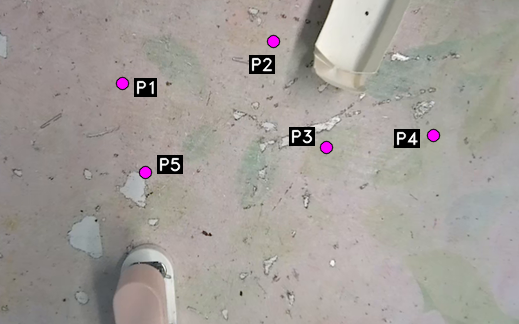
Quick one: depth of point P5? Somewhere near 8.3 inches.
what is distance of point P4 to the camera I'd say 9.2 inches.
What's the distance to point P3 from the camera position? Around 8.9 inches.
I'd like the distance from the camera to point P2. About 8.4 inches from the camera.
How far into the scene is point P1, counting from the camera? 8.1 inches from the camera.
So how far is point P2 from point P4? The distance is about 3.7 inches.
